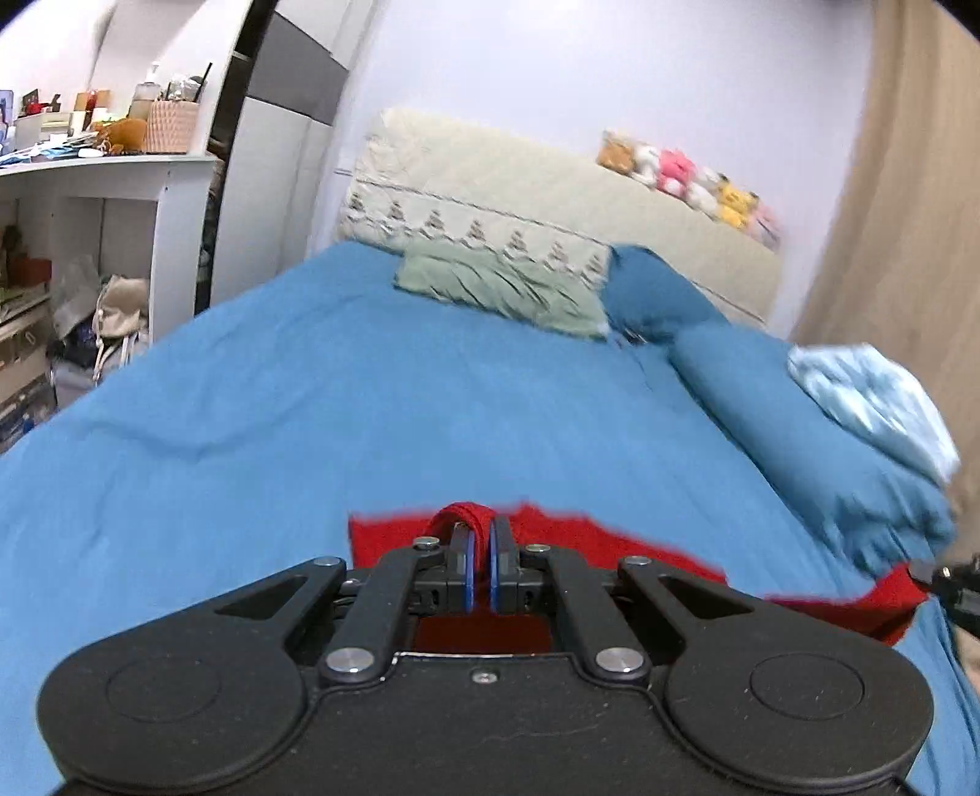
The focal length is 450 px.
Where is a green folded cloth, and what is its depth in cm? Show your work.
Location: (503, 288)
Opposite edges: (403, 258), (605, 313)
Apparent span = √((605 − 403)² + (313 − 258)²) = 209 px
Actual span ≈ 61.5 cm
Depth = focal length × actual span ÷ apparent span = 450 × 61.5 ÷ 209 = 132.4 cm
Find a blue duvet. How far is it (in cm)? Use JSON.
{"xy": [815, 429], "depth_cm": 71.7}
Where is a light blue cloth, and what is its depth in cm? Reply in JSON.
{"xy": [876, 398], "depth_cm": 65.4}
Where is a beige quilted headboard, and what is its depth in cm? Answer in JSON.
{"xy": [552, 184], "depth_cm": 144.1}
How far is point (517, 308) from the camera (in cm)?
123.8
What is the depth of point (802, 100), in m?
1.249
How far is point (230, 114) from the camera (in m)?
0.722
